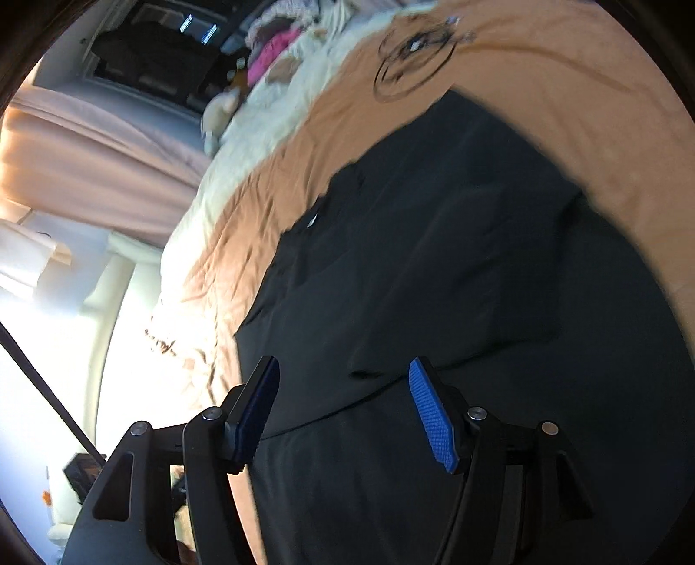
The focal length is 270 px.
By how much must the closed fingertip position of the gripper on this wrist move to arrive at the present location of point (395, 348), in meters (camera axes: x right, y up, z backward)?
(0.043, -0.011, -0.103)

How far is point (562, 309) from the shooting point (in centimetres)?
13.9

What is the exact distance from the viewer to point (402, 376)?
0.218m

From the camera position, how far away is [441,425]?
74mm

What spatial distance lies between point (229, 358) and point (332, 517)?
1.521ft

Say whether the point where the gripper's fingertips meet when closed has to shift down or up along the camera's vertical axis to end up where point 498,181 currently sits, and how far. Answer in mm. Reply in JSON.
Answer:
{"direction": "up", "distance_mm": 139}

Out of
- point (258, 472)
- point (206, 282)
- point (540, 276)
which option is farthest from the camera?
point (206, 282)

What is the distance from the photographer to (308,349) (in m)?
0.337

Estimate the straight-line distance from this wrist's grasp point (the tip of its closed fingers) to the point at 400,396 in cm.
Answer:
10.7

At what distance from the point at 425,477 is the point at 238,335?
19.38 inches

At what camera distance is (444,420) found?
2.86 inches

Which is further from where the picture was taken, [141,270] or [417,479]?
[141,270]

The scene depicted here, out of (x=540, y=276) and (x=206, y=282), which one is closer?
(x=540, y=276)

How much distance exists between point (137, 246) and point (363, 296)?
5.454 ft

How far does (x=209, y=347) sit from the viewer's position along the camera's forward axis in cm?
73.4

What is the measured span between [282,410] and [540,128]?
44.9cm

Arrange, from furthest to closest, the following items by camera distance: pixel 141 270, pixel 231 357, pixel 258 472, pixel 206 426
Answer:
pixel 141 270
pixel 231 357
pixel 258 472
pixel 206 426

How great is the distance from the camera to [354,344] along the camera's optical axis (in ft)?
0.910

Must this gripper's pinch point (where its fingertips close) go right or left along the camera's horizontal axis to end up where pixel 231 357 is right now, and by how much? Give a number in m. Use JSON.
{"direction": "left", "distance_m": 0.257}

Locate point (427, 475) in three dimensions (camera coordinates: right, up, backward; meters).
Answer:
(0.061, -0.134, -0.163)

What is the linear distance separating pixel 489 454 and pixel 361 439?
0.633 ft

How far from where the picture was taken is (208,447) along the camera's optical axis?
0.184 ft

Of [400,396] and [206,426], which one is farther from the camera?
[400,396]

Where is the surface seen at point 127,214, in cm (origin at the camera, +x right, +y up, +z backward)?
(-127.5, 46.8, -117.2)

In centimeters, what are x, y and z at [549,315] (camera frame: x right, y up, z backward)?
(13.8, -1.4, -14.5)

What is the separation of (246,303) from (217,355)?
0.183 metres

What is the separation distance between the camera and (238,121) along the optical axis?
1.104 metres
